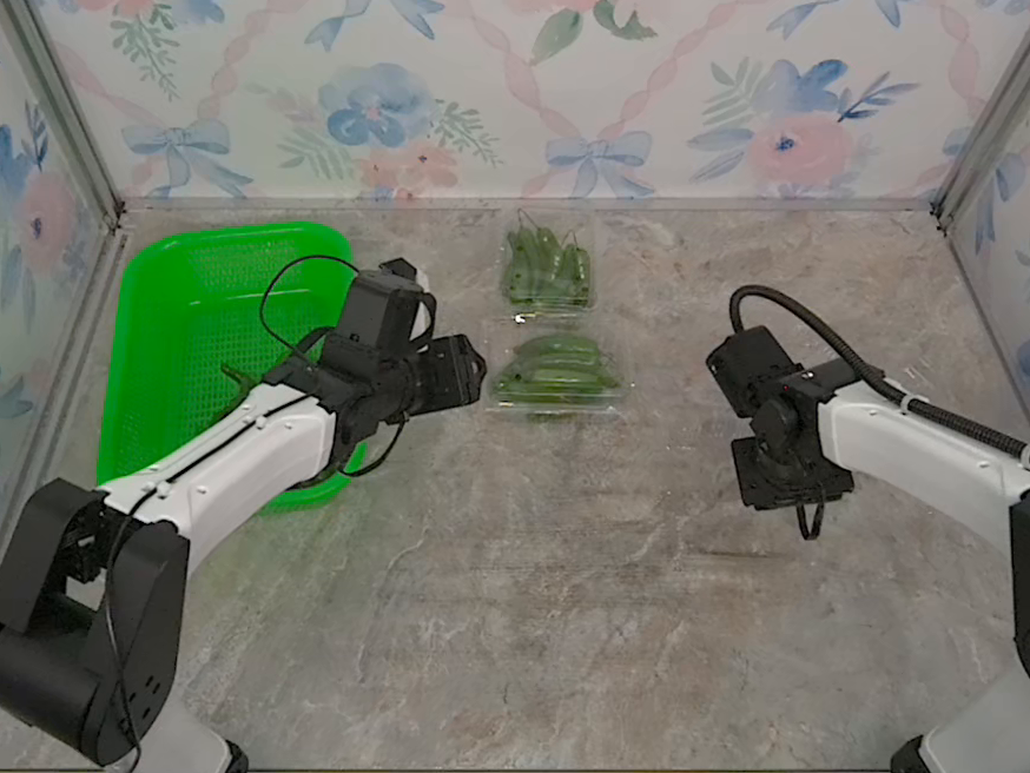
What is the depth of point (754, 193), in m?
1.265
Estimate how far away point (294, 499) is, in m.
0.565
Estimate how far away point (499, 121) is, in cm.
116.1
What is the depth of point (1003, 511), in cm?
50.7
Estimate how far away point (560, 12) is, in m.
1.041
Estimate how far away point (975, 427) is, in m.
0.556
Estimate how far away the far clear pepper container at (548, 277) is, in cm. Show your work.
Edges: (498, 267), (598, 287)
True size ≈ 12.8 cm
Size in the image = sqrt((598 - 498)^2 + (287 - 267)^2) = 102 px
Focal length ≈ 880 px
Depth = focal length * true size / size in the image = 880 * 12.8 / 102 = 110.4 cm
